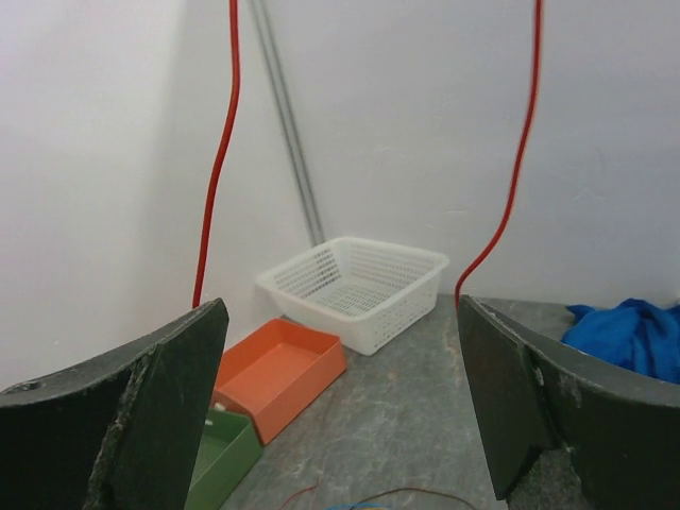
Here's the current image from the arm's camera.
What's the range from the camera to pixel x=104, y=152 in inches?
Looking through the camera, pixel x=104, y=152 is about 25.2 inches away.
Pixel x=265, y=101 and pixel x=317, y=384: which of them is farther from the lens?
Between pixel x=265, y=101 and pixel x=317, y=384, the greater distance from the camera belongs to pixel x=265, y=101.
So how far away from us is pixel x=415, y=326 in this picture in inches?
The depth at pixel x=415, y=326 is 30.7 inches.
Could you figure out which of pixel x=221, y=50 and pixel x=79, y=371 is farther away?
Between pixel x=221, y=50 and pixel x=79, y=371, the one lying at greater depth is pixel x=221, y=50.
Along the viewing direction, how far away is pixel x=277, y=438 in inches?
The distance from the camera to pixel x=277, y=438 is 23.4 inches.
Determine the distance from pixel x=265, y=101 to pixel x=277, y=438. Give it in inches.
distance from pixel x=265, y=101 to pixel x=277, y=438 is roughly 26.8 inches
